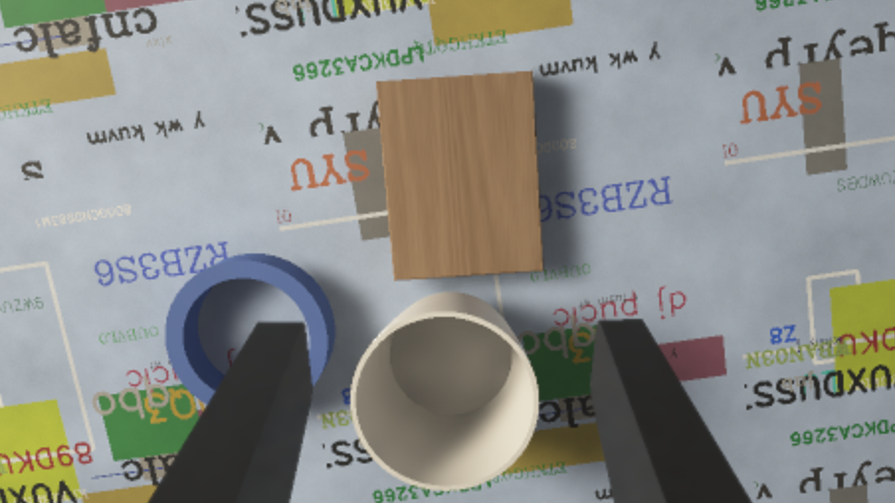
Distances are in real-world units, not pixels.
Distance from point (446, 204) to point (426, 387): 0.12 metres
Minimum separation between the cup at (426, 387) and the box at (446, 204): 0.01 metres
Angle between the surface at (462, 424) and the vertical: 8°
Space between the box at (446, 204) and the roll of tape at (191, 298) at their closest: 0.05 metres
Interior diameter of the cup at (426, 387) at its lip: 0.09 metres
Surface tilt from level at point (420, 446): 84°
